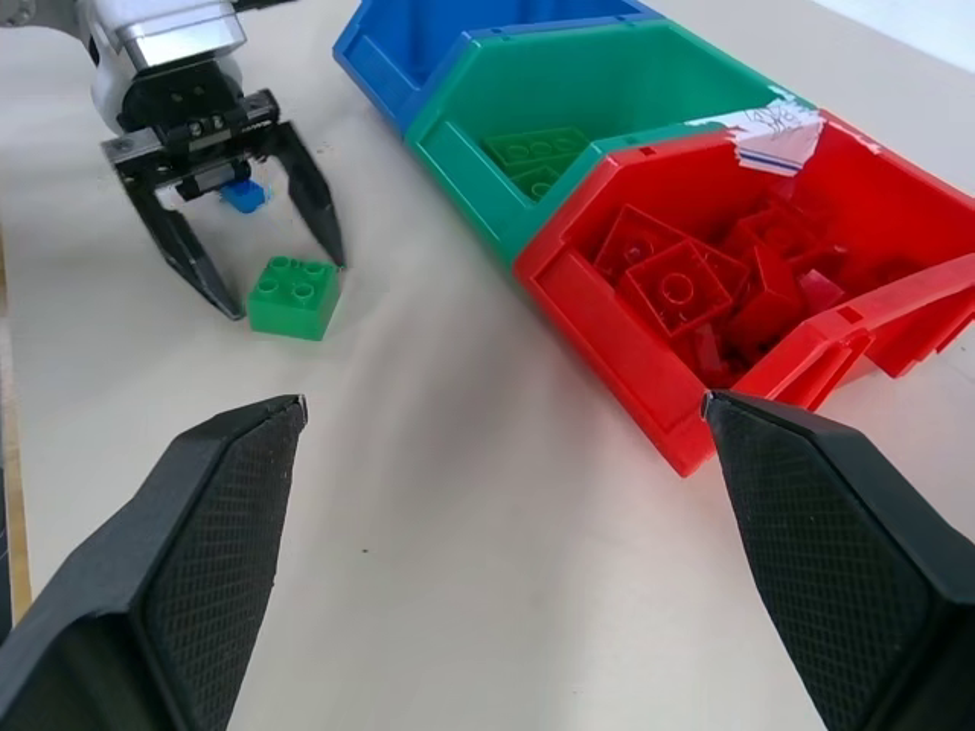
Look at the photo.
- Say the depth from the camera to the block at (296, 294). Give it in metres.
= 0.257
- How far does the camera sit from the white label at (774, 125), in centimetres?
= 28.6
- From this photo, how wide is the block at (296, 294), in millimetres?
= 36
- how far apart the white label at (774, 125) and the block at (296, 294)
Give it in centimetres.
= 23.4
